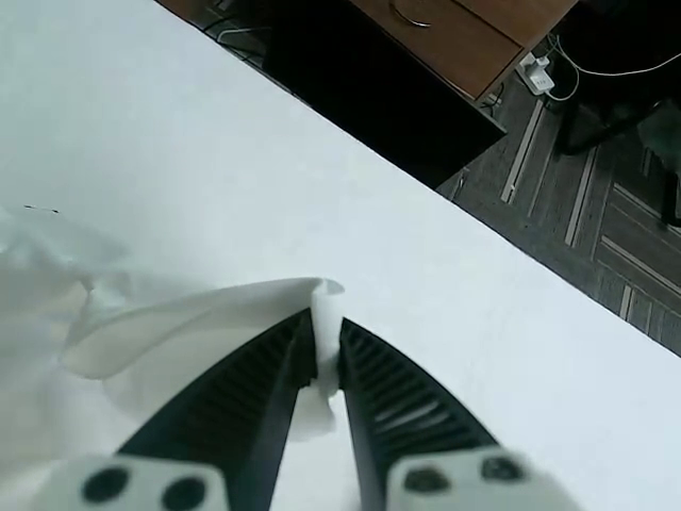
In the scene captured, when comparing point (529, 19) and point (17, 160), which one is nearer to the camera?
point (17, 160)

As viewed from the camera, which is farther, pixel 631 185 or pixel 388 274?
pixel 631 185

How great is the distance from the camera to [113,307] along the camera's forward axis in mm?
286

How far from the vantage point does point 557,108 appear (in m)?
1.681

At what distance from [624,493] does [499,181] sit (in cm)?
119.3

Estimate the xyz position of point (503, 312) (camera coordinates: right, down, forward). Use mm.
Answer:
(123, 46, 387)

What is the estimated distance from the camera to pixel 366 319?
344 millimetres

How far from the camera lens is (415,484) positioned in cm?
7.7

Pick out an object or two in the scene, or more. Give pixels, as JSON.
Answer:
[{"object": "white shirt", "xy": [193, 320]}]

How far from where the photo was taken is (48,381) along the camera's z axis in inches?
10.52

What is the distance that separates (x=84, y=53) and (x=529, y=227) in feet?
4.269

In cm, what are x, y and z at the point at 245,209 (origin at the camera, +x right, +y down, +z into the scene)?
(-7.5, -3.3, 34.4)

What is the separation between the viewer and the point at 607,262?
147.9 cm

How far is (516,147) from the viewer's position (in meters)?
1.543

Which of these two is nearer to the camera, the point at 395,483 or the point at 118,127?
the point at 395,483

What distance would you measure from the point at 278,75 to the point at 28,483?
3.585 ft

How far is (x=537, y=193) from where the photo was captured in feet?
4.893

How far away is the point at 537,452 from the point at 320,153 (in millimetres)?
279
